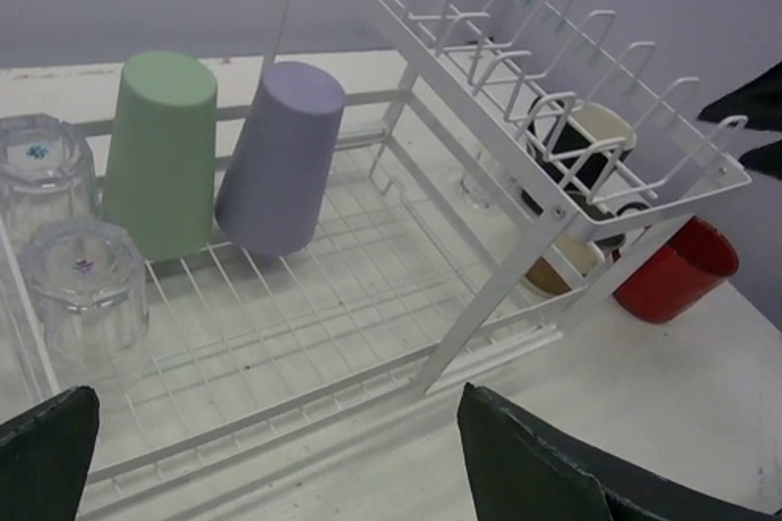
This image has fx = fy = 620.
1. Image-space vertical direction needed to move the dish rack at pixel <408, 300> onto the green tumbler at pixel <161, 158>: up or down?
Up
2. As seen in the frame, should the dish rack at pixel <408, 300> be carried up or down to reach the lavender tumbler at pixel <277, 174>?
Up
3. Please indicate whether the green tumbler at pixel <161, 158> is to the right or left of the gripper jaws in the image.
Left
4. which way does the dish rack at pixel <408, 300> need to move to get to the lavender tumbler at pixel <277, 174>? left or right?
Left
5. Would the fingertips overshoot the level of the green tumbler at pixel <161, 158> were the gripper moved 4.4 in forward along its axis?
Nope
